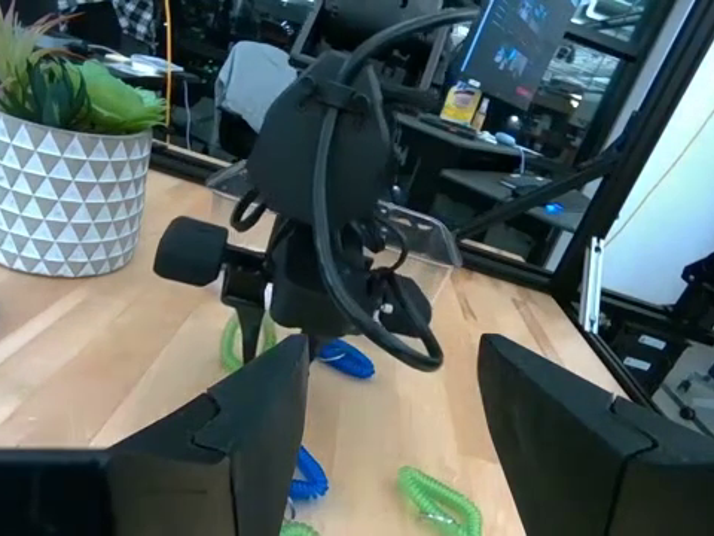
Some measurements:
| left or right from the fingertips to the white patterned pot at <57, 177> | Left. |
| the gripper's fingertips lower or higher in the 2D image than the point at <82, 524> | Higher. |
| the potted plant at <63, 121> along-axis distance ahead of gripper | 28 centimetres. |
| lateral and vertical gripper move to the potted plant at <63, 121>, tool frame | Left by 23 centimetres and up by 4 centimetres. |
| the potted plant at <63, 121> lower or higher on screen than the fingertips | Higher. |
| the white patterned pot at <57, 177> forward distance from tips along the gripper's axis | 27 centimetres. |
